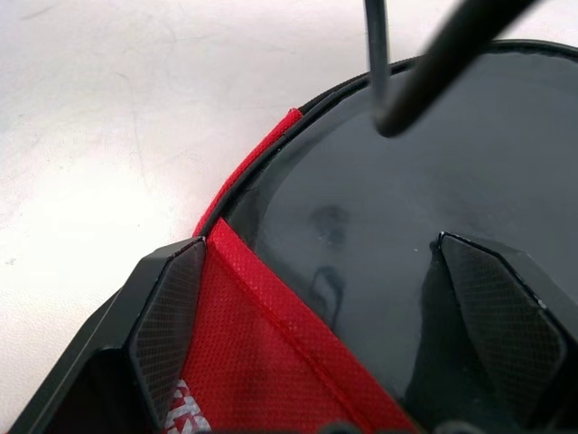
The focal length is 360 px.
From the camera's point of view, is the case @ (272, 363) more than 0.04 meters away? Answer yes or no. yes
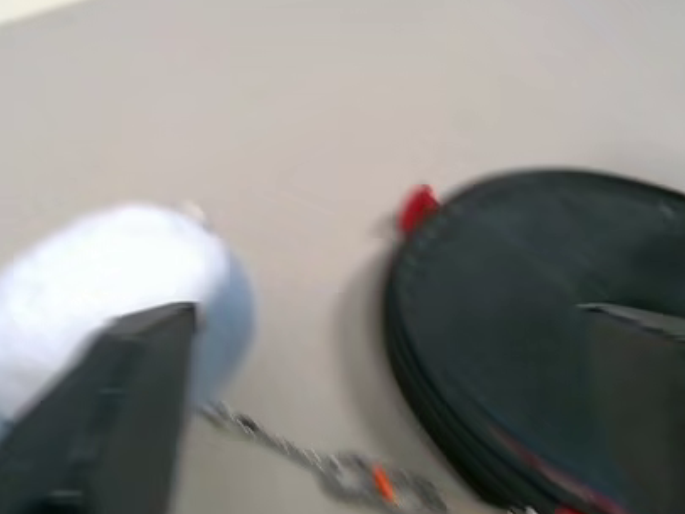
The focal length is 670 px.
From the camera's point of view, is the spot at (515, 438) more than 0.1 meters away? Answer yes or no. yes
